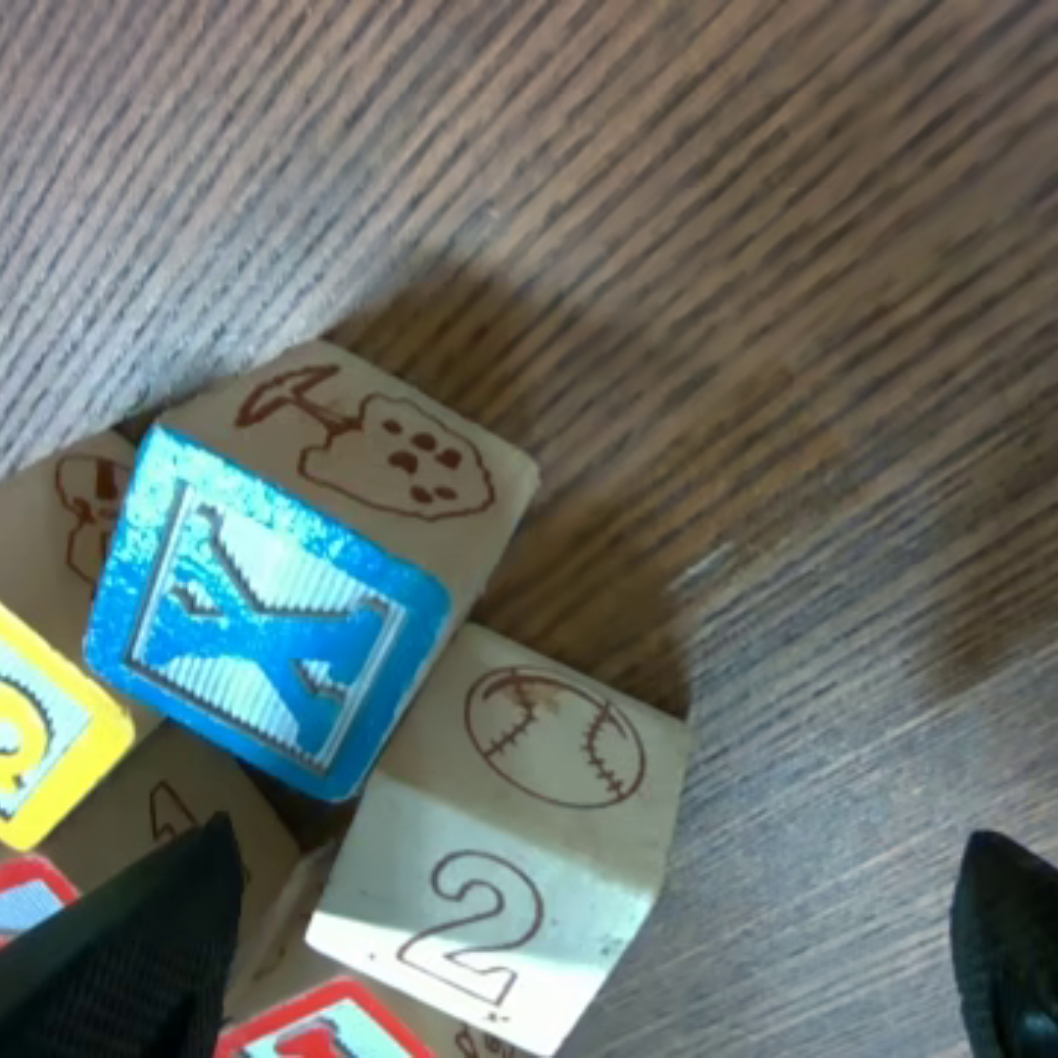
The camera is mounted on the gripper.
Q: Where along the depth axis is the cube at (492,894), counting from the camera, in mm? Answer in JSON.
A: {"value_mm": 94}
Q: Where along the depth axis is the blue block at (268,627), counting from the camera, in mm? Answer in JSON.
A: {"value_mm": 85}
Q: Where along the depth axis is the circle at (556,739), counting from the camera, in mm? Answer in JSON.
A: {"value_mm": 102}
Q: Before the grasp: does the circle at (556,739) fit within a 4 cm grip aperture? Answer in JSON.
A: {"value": true}
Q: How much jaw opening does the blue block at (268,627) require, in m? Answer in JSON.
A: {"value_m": 0.029}
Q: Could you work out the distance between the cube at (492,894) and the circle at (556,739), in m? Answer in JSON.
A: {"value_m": 0.017}
